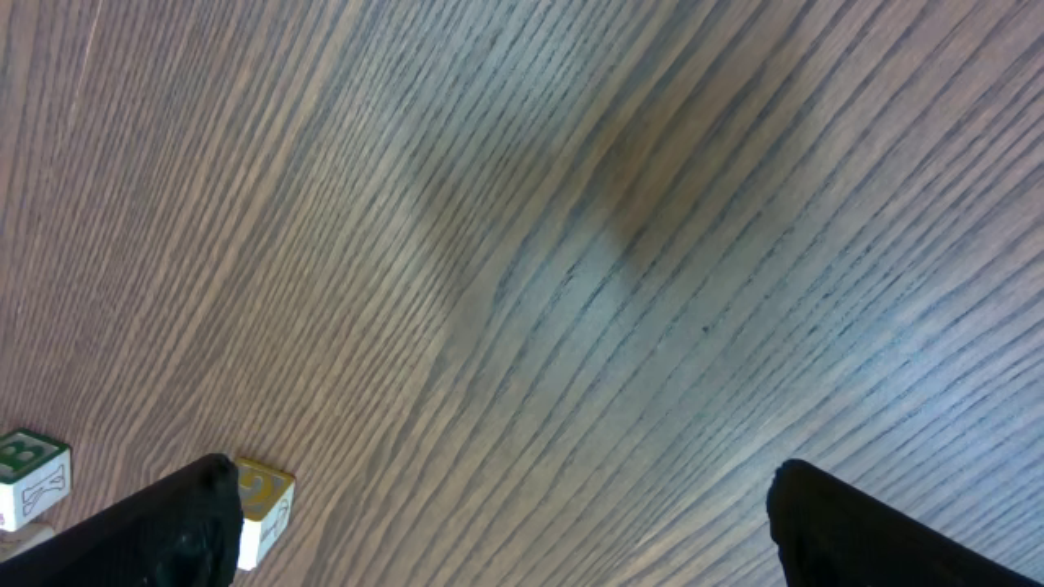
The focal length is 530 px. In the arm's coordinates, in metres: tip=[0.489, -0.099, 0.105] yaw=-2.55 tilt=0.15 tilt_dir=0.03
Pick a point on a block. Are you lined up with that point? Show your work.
Block: at (35, 455)
Going straight down, the gripper lands at: (557, 286)
Gap right in the picture ≈ -0.254 m
Gap up in the picture ≈ -0.099 m
Picture right, in the arm's axes = (cos(yaw), sin(yaw)) = (cos(-2.55), sin(-2.55)) = (-0.830, -0.558)
Picture up, in the arm's axes = (-sin(yaw), cos(yaw)) = (0.558, -0.830)
Move = gap right * picture right + gap up * picture up = -0.254 * (-0.830, -0.558) + (-0.099) * (0.558, -0.830) = (0.156, 0.224) m
Target = tip + move = (0.489, -0.099) + (0.156, 0.224) = (0.645, 0.125) m
Distance to move = sqrt(0.156^2 + 0.224^2) = 0.273 m
Lined up (within 0.02 m)? 0.273 >= 0.02, so no
